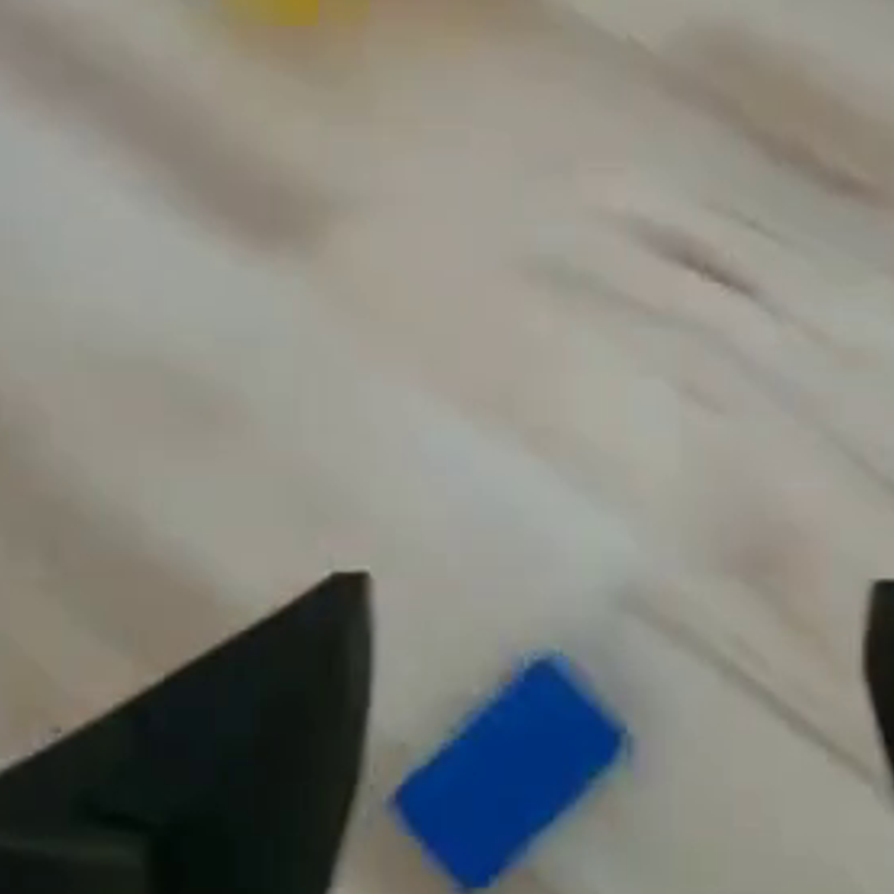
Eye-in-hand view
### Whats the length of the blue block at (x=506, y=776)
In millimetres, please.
I make the blue block at (x=506, y=776) about 61 mm.

